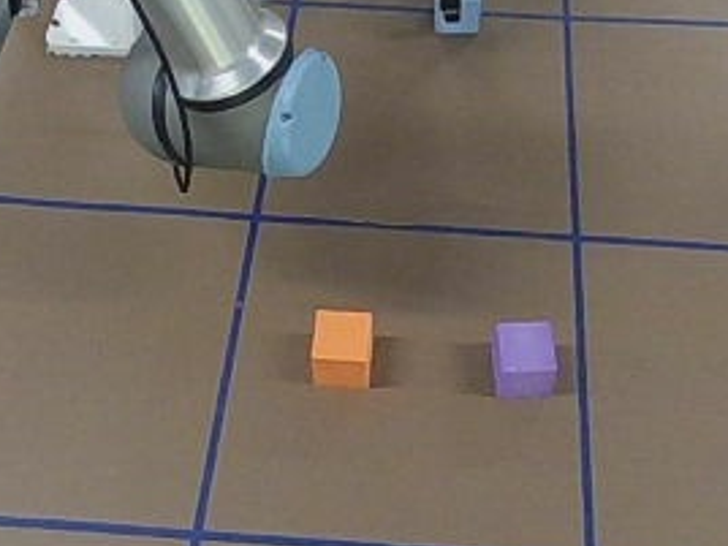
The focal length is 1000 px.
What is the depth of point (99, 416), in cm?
109.3
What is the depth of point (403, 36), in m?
1.444
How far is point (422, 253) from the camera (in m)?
1.220
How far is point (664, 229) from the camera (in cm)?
124.2
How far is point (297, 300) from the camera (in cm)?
117.9
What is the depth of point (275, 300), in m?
1.184
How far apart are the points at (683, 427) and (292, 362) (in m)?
0.435
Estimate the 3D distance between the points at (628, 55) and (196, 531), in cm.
87.0
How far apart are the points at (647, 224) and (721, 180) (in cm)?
12.4
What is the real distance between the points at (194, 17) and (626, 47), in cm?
79.0
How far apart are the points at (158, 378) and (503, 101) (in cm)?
59.3
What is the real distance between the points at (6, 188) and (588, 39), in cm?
82.0
